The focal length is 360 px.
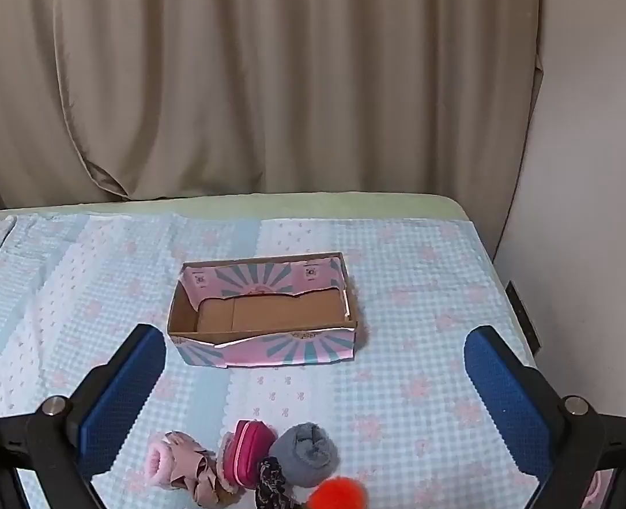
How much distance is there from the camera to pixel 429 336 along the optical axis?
0.62 m

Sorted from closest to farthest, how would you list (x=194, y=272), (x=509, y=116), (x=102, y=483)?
(x=102, y=483) → (x=194, y=272) → (x=509, y=116)

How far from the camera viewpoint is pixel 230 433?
0.48 metres

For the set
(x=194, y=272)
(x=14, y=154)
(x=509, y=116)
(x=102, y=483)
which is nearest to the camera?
(x=102, y=483)

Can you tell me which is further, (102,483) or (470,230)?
(470,230)

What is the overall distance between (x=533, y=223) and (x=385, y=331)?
51.3cm

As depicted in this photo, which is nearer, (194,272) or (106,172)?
(194,272)

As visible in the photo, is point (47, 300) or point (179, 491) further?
point (47, 300)

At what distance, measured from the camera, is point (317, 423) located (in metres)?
0.52

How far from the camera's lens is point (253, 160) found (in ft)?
3.36

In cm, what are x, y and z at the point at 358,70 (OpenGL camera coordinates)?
(11.8, 47.1, -82.1)

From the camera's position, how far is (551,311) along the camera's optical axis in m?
0.70

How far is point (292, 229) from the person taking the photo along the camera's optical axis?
868 mm

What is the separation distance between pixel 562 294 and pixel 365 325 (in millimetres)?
473

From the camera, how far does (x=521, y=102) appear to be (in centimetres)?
74.0

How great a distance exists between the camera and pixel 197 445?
0.48 meters

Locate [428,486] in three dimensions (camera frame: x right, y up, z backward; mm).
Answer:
(166, -342, -416)

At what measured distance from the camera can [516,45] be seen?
25.94 inches

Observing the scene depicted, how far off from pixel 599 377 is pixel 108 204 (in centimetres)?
139.5

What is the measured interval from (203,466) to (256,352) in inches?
8.33

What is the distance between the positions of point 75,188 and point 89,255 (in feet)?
1.20

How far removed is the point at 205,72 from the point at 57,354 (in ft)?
2.52

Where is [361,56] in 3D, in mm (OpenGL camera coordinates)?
(126, 504, -799)
